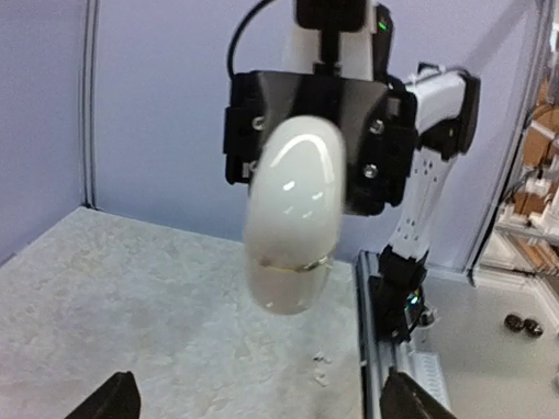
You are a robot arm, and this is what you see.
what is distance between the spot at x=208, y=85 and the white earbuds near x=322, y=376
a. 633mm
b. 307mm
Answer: a
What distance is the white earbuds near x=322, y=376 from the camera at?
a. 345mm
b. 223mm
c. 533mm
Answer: c
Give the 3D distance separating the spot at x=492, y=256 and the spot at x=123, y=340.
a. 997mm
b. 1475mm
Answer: a
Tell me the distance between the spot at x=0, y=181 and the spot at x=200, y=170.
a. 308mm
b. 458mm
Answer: b
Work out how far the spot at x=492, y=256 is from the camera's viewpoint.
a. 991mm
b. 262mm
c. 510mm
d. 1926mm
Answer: a
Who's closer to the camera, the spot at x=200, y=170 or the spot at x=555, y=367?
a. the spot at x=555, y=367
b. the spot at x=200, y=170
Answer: a
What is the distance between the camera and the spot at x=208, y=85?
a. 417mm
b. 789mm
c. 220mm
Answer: b
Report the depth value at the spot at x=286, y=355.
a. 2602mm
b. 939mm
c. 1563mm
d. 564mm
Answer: d
